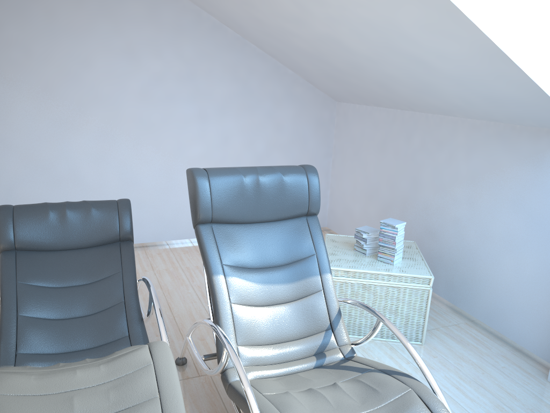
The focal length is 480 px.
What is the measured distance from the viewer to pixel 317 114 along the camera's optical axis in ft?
17.2

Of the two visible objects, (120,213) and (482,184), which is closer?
(120,213)

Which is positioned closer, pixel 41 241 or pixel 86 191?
pixel 41 241

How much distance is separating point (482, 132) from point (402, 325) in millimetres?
1508

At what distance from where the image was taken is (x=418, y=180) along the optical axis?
13.6ft

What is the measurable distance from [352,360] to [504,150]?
1.92 meters

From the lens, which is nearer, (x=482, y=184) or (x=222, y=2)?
(x=482, y=184)

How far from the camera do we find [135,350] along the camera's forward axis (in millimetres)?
1849

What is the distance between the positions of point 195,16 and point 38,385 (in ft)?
12.3

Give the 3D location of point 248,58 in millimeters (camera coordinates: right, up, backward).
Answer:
(-262, 1484, -4796)

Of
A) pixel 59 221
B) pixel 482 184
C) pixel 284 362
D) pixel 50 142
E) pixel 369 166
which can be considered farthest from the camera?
pixel 369 166

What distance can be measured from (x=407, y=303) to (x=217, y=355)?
1.53 meters

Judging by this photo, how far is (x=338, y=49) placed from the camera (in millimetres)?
3588

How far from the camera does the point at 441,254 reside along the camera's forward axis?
3.92 metres

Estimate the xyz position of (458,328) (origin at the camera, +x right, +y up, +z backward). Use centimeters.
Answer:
(137, -90, -354)

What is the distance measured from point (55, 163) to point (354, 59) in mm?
2801

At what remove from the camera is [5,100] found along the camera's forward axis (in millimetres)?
4066

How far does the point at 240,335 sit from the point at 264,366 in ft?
0.61

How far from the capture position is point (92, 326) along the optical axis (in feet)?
8.15

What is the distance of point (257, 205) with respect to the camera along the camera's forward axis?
2586 millimetres

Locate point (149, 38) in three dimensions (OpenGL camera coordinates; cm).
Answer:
(-115, 154, -439)

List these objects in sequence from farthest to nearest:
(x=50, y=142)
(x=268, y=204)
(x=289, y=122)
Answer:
(x=289, y=122)
(x=50, y=142)
(x=268, y=204)

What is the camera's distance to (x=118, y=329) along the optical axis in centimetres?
249
